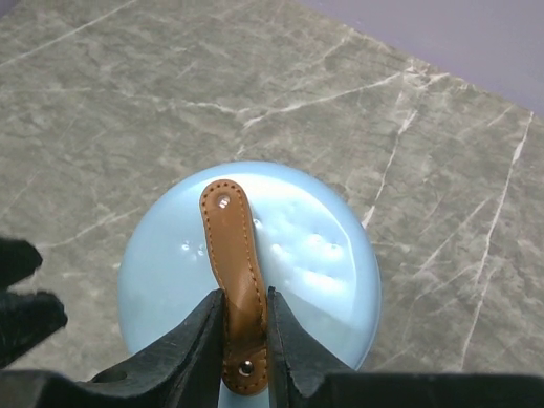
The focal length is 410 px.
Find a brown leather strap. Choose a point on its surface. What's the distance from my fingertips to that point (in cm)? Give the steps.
Where the fingertips would meet: pixel (244, 300), depth: about 14.9 cm
Brown leather strap: pixel (224, 205), depth: about 16.0 cm
Forward = object depth - fingertip depth = 16.0 - 14.9 = 1.1 cm
Right of the fingertips: about -0.8 cm
Down from the fingertips: about -3.6 cm
Total distance = sqrt(forward^2 + right^2 + down^2) = sqrt(1.1^2 + (-0.8)^2 + (-3.6)^2) = 3.8 cm
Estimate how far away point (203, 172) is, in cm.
17.2
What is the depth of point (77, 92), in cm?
41.7
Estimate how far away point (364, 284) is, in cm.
15.0
